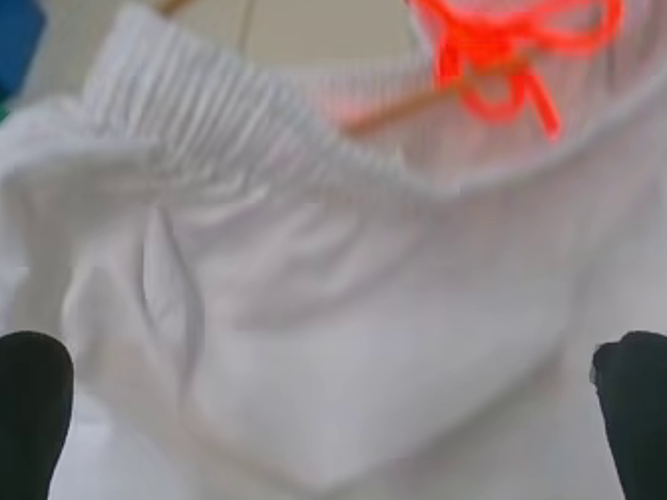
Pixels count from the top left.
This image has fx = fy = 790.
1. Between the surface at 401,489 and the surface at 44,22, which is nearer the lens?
surface at 401,489
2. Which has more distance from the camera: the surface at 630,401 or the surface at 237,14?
surface at 237,14
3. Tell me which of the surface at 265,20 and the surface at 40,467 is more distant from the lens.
surface at 265,20
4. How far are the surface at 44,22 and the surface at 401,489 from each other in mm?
579
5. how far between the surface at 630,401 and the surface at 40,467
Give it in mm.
68
